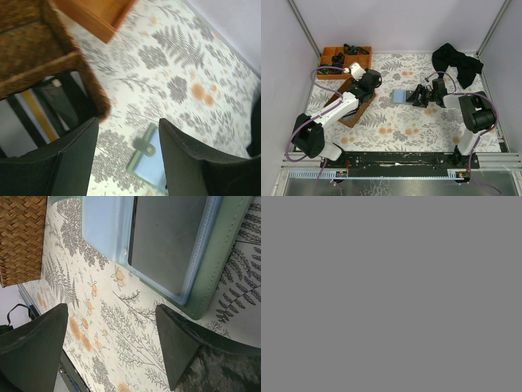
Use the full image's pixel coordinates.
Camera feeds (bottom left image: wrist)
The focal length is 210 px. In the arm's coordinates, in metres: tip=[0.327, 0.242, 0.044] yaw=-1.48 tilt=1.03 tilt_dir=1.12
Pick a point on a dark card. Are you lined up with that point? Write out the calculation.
Dark card: at (170, 228)
Going straight down, the gripper lands at: (150, 293)
Error right in the image ≈ 0.023 m
Error up in the image ≈ 0.056 m
Image right, in the arm's axes = (cos(yaw), sin(yaw)) = (cos(-1.48), sin(-1.48)) = (0.091, -0.996)
Image up, in the arm's axes = (-sin(yaw), cos(yaw)) = (0.996, 0.091)
Move = error right * image right + error up * image up = 0.023 * (0.091, -0.996) + 0.056 * (0.996, 0.091) = (0.058, -0.018) m
Target = tip + move = (0.327, 0.242) + (0.058, -0.018) = (0.385, 0.224) m
Distance to move = sqrt(0.058^2 + (-0.018)^2) = 0.061 m
Lined up (within 0.02 m)? 0.061 >= 0.02, so no
